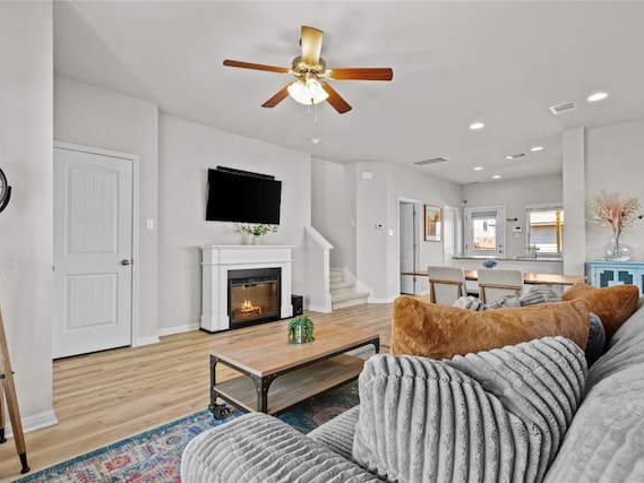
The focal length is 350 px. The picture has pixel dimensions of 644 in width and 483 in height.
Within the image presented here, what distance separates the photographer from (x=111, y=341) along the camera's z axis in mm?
3484

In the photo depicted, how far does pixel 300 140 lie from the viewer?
5.05 meters

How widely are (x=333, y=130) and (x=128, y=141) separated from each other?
245 centimetres

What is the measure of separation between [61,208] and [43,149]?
1.35 m

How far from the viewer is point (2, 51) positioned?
198 centimetres

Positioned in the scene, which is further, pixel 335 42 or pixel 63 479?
pixel 335 42

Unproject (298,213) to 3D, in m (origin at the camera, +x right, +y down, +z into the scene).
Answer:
(-0.38, -0.46, 5.55)

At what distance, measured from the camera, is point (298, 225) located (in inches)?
219

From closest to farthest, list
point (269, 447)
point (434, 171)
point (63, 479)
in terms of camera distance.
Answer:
point (269, 447) < point (63, 479) < point (434, 171)

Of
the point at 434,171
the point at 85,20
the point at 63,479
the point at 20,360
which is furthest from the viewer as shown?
the point at 434,171

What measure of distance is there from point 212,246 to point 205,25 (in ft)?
8.02

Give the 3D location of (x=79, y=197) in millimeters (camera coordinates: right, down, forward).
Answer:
(-2325, -424, 3322)

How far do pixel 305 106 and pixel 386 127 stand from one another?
1209 millimetres

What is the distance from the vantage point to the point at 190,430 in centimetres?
199

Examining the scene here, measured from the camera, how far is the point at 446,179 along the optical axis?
8049mm

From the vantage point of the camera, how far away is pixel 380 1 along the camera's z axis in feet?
7.20

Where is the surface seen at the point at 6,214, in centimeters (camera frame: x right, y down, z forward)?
(-179, -15, 196)

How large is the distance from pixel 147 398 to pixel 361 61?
3.06 meters

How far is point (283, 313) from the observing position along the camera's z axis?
196 inches

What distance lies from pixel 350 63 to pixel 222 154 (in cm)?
235

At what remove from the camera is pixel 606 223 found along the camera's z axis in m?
4.38

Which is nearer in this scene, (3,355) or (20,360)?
(3,355)

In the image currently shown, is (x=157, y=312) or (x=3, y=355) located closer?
(x=3, y=355)
